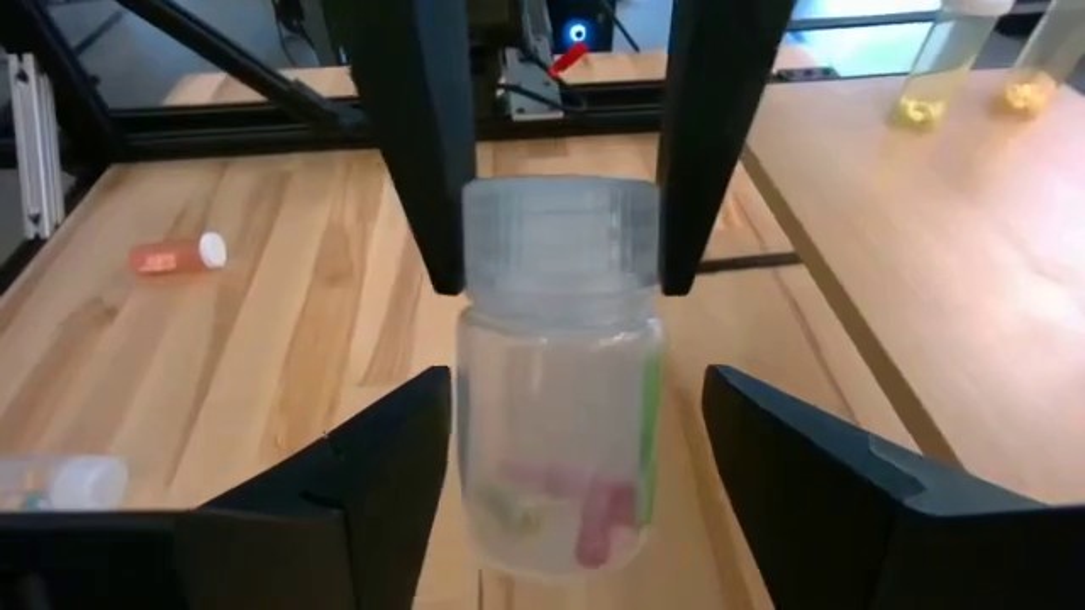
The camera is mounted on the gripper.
**After turning the printed photo 360 degrees, which side of the small white-capped bottle at (560,339) is the white cap at (89,483) on, left or right?**
left

**If you set aside whichever of the white cap at (89,483) and the small white-capped bottle at (560,339) is farther from the camera, is the small white-capped bottle at (560,339) what remains?**
yes

**If the robot kept only the left half of the image, would the white cap at (89,483) still be visible?**
yes

